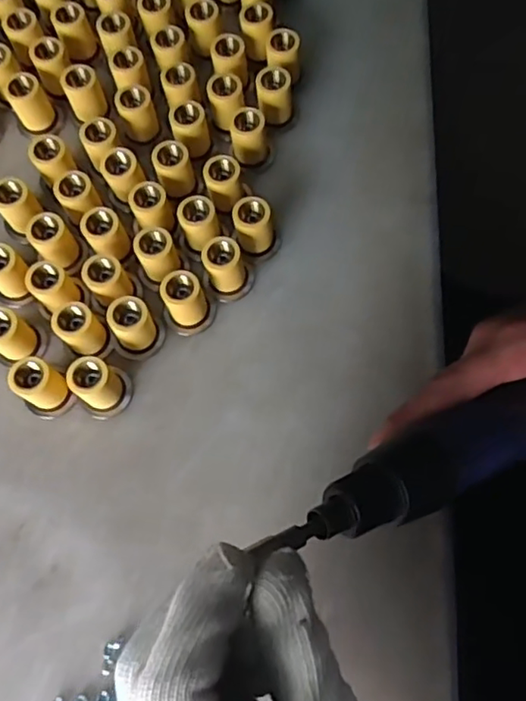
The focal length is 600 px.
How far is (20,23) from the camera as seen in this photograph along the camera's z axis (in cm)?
41.3

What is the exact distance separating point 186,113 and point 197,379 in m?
0.171

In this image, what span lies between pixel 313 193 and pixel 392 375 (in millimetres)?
131

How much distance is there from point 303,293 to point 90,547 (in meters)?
0.188

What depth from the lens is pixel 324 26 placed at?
43.6 centimetres

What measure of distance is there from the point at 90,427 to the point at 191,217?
135mm

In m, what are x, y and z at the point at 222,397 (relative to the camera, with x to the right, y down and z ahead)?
(-0.023, 0.027, 0.342)

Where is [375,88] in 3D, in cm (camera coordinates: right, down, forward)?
(8.0, -18.3, 42.3)

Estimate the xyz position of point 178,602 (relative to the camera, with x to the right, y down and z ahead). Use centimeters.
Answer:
(-2.7, 8.2, 19.2)

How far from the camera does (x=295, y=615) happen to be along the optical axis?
0.198 m

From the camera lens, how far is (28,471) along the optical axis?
337 mm

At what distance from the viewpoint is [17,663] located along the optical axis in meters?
0.306

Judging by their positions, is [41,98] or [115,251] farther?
[41,98]

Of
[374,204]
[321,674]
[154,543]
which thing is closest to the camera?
[321,674]

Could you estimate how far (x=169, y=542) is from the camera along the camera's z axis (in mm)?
308

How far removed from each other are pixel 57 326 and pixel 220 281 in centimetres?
9.3

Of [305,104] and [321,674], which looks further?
[305,104]

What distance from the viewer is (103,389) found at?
324mm

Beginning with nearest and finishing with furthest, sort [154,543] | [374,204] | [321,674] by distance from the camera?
[321,674]
[154,543]
[374,204]

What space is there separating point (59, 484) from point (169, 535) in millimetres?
71

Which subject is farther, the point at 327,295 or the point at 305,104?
the point at 305,104

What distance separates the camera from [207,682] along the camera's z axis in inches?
6.91

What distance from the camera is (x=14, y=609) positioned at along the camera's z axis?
31.5 cm
